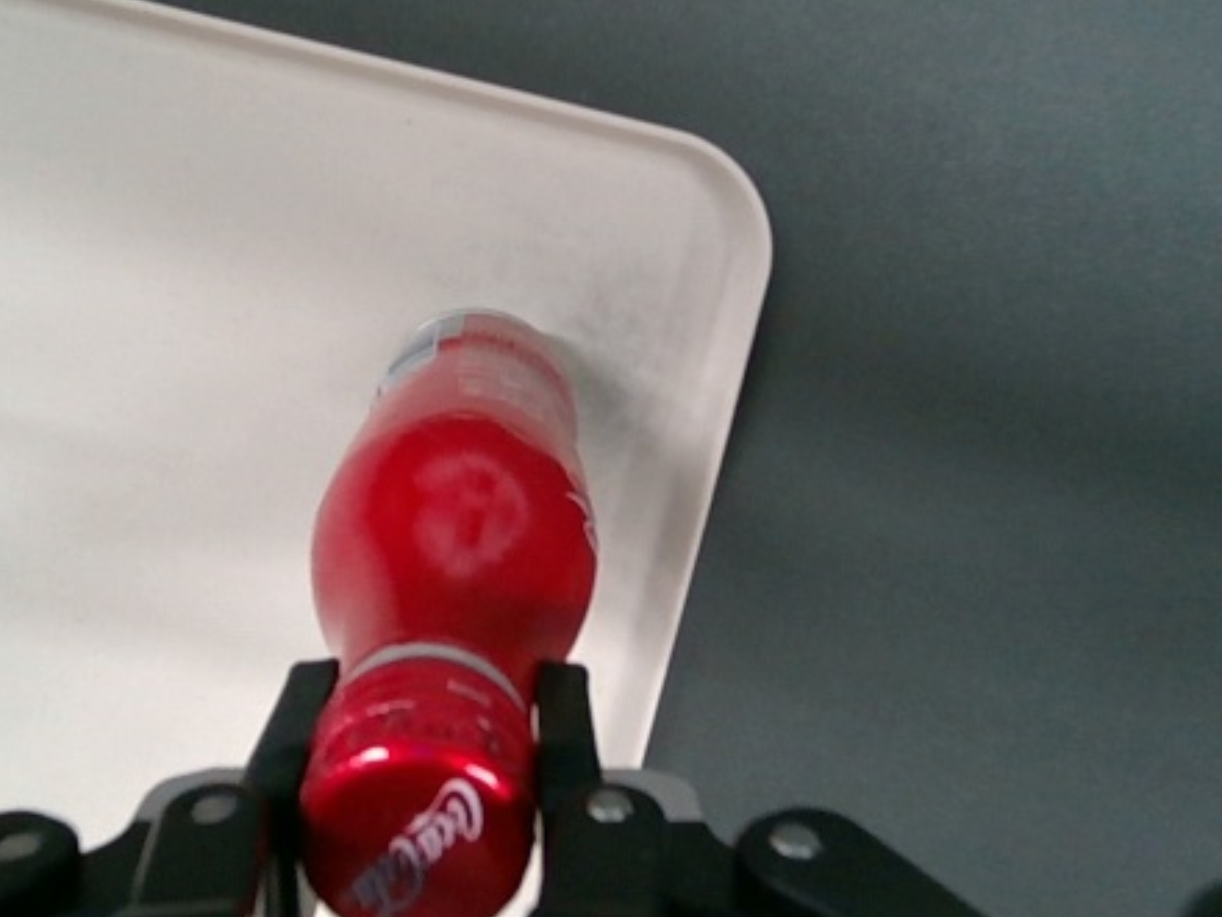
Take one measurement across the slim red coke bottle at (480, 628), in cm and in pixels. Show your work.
Actual size ~ 3.9 cm
Edges: (319, 622), (575, 633)
Size in pixels = sqrt((575 - 319)**2 + (633 - 622)**2) = 256 px
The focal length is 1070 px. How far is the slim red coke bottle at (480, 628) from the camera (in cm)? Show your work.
Distance = focal length * actual size / size in pixels = 1070 * 3.9 / 256 = 16.3 cm
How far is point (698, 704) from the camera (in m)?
0.32
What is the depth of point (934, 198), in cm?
31.1
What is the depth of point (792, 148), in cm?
31.1
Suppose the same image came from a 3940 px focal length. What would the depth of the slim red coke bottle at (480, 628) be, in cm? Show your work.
Distance = focal length * actual size / size in pixels = 3940 * 3.9 / 256 = 60.0 cm
